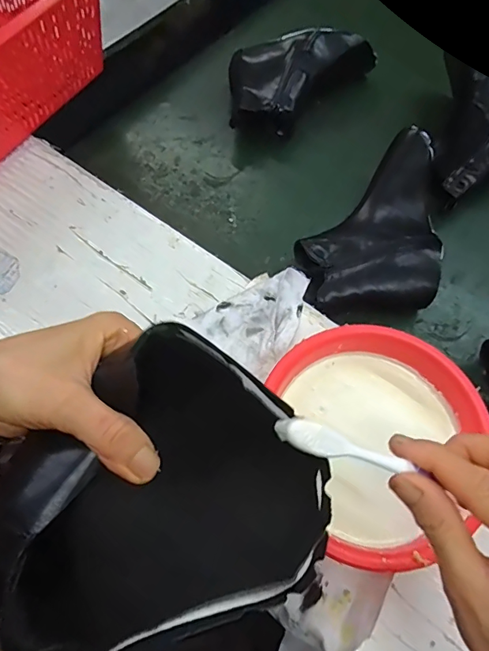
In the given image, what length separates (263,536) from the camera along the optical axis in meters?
0.233

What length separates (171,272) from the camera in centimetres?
51.0

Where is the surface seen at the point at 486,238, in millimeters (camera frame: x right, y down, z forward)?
(318, -115, 584)

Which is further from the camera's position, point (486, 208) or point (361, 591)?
point (486, 208)

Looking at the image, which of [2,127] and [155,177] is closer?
[2,127]

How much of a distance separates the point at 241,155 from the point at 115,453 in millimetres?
534

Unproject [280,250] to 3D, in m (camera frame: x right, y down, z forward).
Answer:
(0.047, -0.097, 0.579)

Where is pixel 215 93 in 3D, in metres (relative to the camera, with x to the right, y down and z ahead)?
(-0.046, -0.368, 0.703)

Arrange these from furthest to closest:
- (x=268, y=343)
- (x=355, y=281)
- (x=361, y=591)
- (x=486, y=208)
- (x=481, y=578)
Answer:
1. (x=486, y=208)
2. (x=355, y=281)
3. (x=268, y=343)
4. (x=361, y=591)
5. (x=481, y=578)

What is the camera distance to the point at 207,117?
2.226 feet

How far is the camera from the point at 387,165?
57.2 cm

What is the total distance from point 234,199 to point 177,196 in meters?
0.079

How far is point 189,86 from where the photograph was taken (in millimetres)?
729

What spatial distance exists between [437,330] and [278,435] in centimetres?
36.3

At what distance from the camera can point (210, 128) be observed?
66.7 centimetres

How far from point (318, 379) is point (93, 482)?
24.1 cm

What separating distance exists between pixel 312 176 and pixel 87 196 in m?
0.307

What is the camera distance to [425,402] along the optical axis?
0.411m

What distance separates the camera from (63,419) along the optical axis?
0.221m

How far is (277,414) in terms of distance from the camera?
0.230 metres

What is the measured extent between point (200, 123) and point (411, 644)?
679 mm

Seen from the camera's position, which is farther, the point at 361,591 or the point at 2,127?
the point at 2,127

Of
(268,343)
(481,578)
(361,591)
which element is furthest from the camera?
(268,343)
